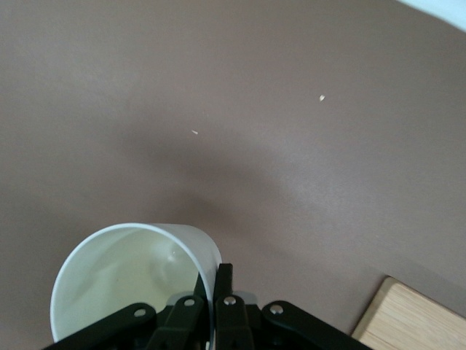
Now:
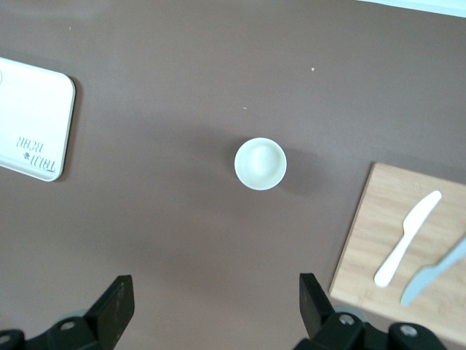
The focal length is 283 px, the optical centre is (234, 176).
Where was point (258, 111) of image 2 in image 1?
[216, 142]
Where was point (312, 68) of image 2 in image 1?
[321, 97]
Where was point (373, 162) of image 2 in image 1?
[387, 278]
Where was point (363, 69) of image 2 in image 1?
[402, 120]
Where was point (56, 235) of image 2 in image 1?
out of view
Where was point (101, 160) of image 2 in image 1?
out of view
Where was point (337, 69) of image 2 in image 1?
[361, 109]
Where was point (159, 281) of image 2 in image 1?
out of view
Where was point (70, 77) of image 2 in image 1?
out of view
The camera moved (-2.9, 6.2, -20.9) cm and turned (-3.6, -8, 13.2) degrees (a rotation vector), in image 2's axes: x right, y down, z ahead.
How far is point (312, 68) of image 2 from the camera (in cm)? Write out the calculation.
Same point in image 1: (321, 97)
Lens distortion: small
Corrected for the turn = (321, 97) rotated by (3.6, 8, -13.2) degrees = (344, 49)
Disparity in x = 344 - 312 = 32 px
Pixels from centre = 344 - 234 = 110 px
Depth = (focal length · move right - pixels from centre · move ahead) / disparity = (283 · (-2.9) - 110 · (-20.9)) / 32 = (-820.7 - (-2299)) / 32 = 1478.3 / 32 = 46.2 cm
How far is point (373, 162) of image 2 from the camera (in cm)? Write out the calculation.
Same point in image 1: (387, 278)
Lens distortion: small
Corrected for the turn = (387, 278) rotated by (3.6, 8, -13.2) degrees = (459, 222)
Disparity in x = 459 - 373 = 86 px
Pixels from centre = 459 - 234 = 225 px
Depth = (focal length · move right - pixels from centre · move ahead) / disparity = (283 · (-2.9) - 225 · (-20.9)) / 86 = (-820.7 - (-4702.5)) / 86 = 3881.8 / 86 = 45.1 cm
